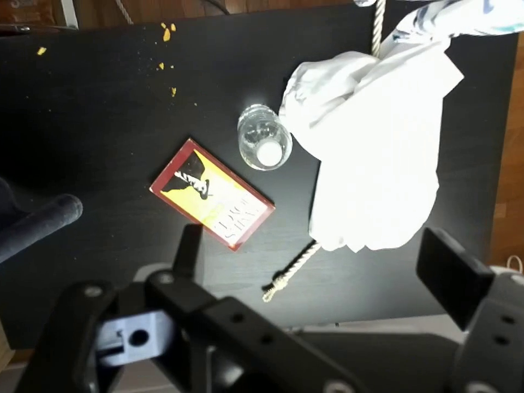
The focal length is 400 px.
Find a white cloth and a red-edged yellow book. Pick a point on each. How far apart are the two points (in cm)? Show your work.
White cloth: at (375, 158), depth: about 58.7 cm
Red-edged yellow book: at (212, 196), depth: about 65.5 cm
Difference across the image: about 25.1 cm
Depth difference = 65.5 - 58.7 = 6.8 cm
Total distance = sqrt(difference across the image^2 + depth difference^2) = sqrt(25.1^2 + 6.8^2) = 26.0 cm
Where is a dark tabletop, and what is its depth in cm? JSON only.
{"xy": [103, 109], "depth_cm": 61.7}
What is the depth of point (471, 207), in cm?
68.3
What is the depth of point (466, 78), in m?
0.61
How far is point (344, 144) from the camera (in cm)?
59.1
